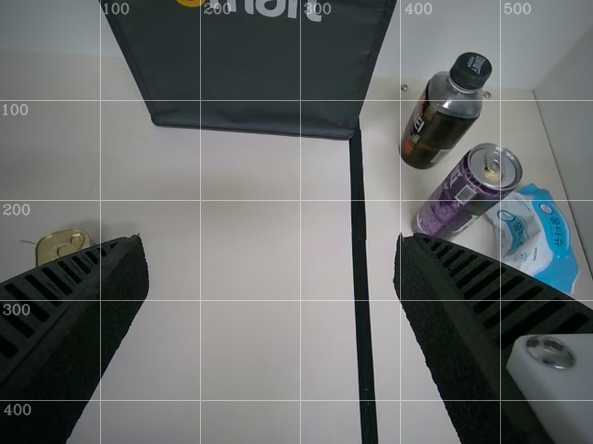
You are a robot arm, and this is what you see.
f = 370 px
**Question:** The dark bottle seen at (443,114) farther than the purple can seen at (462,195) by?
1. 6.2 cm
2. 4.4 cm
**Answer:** 1

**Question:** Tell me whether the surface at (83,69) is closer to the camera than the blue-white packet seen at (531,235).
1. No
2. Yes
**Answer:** 1

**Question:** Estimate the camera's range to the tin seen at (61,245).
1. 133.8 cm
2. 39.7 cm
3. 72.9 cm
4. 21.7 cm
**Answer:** 2

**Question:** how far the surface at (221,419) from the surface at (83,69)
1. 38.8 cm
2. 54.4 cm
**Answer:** 2

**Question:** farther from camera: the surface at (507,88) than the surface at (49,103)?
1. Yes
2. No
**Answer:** 1

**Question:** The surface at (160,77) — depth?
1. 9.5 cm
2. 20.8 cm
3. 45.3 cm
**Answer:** 3

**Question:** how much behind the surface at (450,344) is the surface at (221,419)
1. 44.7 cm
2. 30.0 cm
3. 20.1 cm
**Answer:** 2

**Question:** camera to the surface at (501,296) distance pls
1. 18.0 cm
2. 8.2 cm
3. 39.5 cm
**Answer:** 2

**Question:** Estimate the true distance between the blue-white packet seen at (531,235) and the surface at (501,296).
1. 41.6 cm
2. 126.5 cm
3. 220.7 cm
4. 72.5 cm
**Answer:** 1

